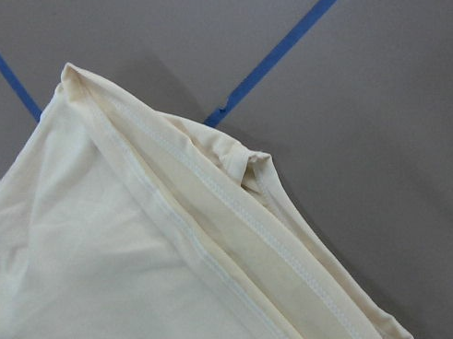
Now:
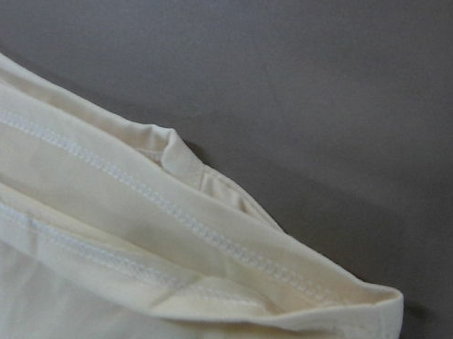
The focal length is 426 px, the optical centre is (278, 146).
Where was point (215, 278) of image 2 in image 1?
out of view
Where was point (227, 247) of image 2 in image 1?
out of view
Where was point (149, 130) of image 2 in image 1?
[388, 319]
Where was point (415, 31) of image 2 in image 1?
out of view
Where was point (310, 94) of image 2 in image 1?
out of view
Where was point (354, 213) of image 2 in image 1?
out of view
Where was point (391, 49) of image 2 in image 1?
out of view
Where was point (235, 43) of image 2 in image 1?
out of view
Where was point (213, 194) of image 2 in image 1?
out of view
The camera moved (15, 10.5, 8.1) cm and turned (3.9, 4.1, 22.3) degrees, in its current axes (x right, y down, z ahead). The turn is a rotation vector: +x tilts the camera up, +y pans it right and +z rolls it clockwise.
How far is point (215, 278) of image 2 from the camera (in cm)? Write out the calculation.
Match in image 1: out of view, so can't triangulate
Depth ≈ 17.8 cm
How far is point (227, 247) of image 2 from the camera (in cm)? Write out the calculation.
Match in image 1: out of view, so can't triangulate
Depth ≈ 17.5 cm
